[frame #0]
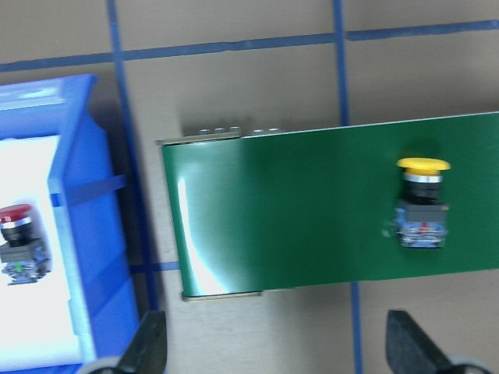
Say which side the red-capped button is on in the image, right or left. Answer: Left
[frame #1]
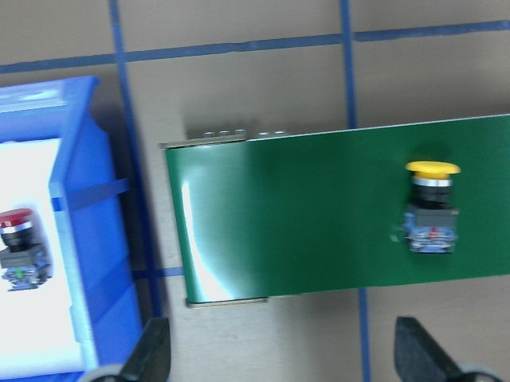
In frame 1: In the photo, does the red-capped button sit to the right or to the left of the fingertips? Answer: Left
